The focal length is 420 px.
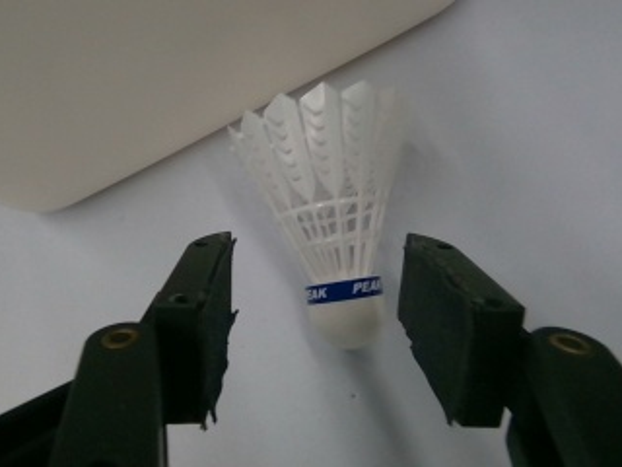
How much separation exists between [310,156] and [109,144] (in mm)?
78

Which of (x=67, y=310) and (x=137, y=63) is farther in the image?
(x=67, y=310)

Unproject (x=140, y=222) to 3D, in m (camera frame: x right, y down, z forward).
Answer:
(-0.076, -0.005, 0.183)

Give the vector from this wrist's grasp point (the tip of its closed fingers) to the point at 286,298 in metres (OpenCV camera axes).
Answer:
(-0.009, 0.019, 0.051)

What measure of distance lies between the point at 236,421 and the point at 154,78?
0.123 m

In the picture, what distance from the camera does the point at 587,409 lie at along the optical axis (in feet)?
0.186

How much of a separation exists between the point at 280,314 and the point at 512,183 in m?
0.103

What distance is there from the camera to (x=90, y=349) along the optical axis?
62mm

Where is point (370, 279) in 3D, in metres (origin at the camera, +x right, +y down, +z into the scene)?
(0.019, 0.015, 0.143)

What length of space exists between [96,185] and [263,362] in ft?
0.338

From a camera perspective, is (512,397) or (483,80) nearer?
(512,397)

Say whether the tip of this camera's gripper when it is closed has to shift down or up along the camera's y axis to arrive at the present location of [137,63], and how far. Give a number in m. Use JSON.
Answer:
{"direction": "up", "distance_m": 0.061}

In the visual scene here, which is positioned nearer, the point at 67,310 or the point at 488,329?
the point at 488,329

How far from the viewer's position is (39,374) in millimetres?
163

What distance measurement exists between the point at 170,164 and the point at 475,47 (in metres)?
0.148

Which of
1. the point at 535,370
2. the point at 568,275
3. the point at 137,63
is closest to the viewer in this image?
the point at 535,370

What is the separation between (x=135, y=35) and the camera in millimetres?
121

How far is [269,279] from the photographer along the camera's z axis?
16.8 cm

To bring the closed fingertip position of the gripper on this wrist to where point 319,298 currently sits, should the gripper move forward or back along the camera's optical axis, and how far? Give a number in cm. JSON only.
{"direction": "forward", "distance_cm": 3.1}

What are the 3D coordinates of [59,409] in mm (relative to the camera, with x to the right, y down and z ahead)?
(-38, 27, 61)

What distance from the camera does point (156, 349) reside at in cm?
6.4

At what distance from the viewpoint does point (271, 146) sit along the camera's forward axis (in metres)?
0.151

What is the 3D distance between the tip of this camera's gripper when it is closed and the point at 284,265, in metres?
0.058

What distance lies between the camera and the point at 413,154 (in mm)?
180

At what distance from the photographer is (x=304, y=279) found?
0.166 m

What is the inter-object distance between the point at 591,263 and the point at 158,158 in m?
0.173

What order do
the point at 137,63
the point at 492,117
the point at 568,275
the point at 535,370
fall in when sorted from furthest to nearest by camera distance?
the point at 492,117, the point at 568,275, the point at 137,63, the point at 535,370
